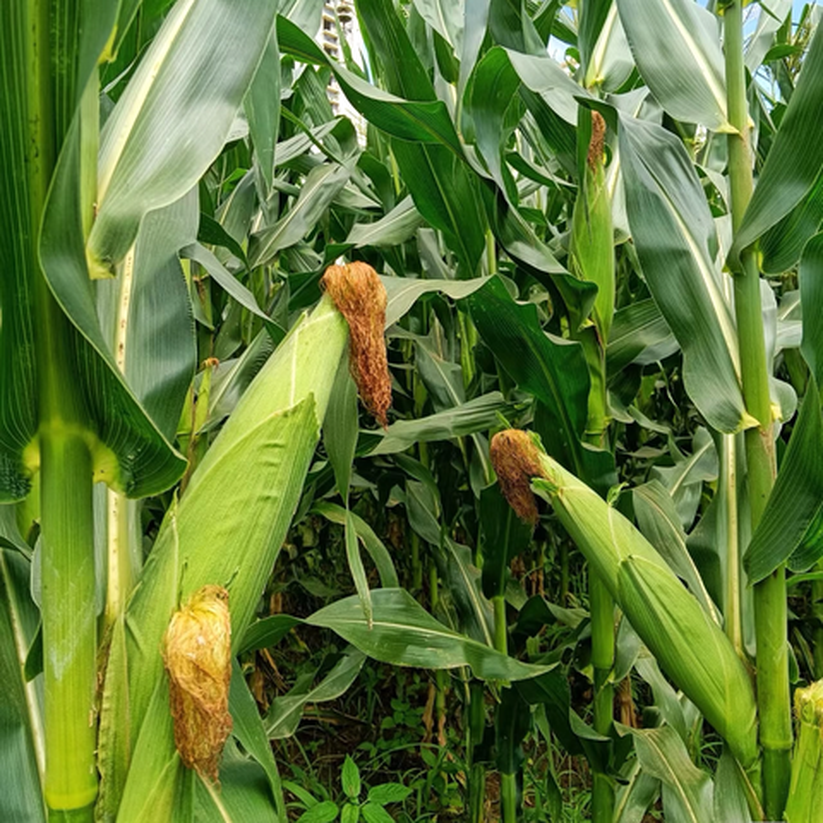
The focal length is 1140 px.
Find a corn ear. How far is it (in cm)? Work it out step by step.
Location: (228, 534)
Opposite edges: (110, 806), (357, 276)
Apparent span = sqrt((357 - 110)^2 + (806 - 276)^2) = 585 px
Physical span ≈ 28.0 cm
Distance = focal length * physical span / apparent span = 1140 * 28.0 / 585 = 54.6 cm
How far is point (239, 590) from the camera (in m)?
0.54
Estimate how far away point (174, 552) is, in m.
0.54
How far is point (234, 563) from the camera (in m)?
0.54
